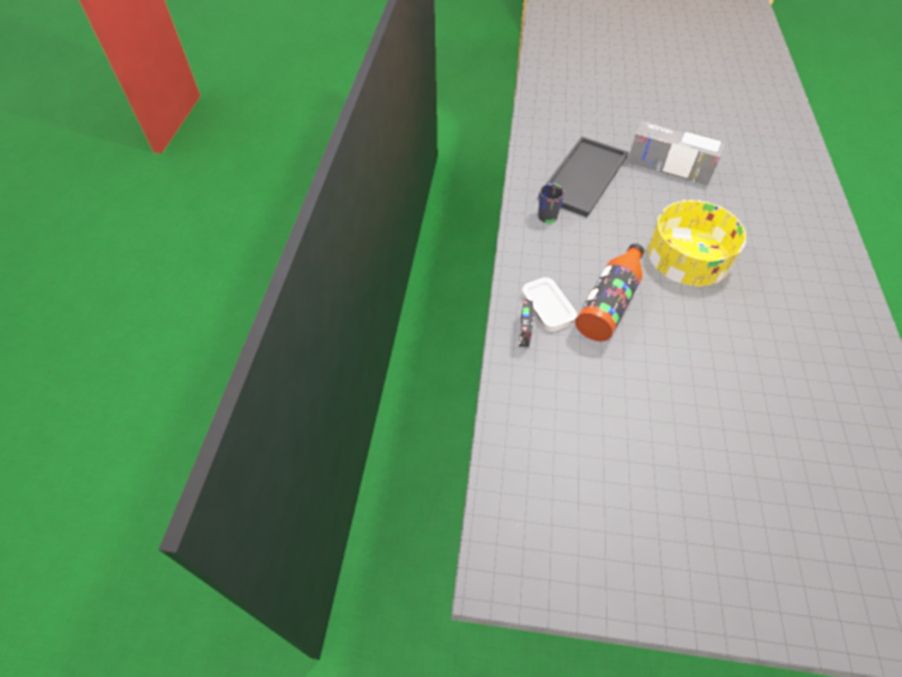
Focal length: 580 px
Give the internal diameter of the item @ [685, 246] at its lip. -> 15.1 centimeters
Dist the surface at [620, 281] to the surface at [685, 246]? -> 22.9 centimeters
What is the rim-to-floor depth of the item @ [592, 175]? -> 1.0 centimeters
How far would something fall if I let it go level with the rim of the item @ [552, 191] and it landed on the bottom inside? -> 5.7 centimeters
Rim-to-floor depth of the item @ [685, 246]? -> 6.6 centimeters
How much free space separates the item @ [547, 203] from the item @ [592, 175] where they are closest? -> 1.4 centimeters
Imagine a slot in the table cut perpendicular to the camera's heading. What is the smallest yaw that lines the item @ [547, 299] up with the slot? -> 66 deg
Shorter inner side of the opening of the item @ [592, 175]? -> 9.9 centimeters
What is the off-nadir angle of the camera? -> 36 deg
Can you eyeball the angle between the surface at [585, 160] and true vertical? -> 90 deg
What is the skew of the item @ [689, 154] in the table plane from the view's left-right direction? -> 26 deg
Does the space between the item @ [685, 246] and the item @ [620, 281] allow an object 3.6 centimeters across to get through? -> no
